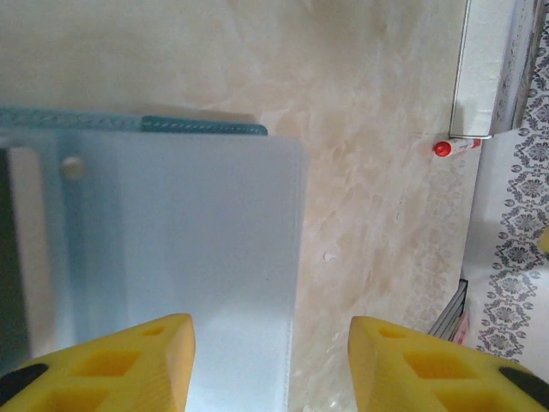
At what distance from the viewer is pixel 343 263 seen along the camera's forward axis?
9.41 inches

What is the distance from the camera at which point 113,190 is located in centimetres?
10.2

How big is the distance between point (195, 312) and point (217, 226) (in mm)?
36

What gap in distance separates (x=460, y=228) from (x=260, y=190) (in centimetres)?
46.6

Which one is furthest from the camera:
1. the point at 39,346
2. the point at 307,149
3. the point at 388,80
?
the point at 388,80

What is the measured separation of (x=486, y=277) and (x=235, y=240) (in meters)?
0.64

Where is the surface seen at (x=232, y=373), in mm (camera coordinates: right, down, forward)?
(-18, 81, 164)

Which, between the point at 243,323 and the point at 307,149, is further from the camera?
the point at 307,149

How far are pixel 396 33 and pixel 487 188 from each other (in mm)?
469

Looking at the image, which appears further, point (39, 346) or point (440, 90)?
point (440, 90)

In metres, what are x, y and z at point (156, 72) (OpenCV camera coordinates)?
(-0.037, -0.045, 0.112)

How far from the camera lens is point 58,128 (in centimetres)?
9.2

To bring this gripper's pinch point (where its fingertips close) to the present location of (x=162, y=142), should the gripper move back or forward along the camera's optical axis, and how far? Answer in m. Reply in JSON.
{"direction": "forward", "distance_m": 0.019}

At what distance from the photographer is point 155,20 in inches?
4.26

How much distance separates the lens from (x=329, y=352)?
0.25m

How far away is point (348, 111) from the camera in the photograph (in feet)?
0.68

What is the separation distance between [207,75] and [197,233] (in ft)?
0.20

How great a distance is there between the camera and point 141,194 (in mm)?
109

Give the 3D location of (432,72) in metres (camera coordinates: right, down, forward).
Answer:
(0.149, -0.124, 0.304)

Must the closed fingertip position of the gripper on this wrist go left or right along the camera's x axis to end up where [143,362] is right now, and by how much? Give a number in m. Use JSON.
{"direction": "left", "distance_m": 0.025}

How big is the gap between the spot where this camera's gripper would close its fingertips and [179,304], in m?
0.05

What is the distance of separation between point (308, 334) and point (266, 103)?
0.15 m

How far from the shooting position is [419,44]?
0.27m

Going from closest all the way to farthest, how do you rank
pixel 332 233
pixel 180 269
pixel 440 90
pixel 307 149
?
1. pixel 180 269
2. pixel 307 149
3. pixel 332 233
4. pixel 440 90

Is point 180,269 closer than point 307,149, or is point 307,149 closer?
point 180,269

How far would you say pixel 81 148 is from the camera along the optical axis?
95 mm

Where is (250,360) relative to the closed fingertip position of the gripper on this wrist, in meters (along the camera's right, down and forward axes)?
(-0.010, 0.044, 0.080)
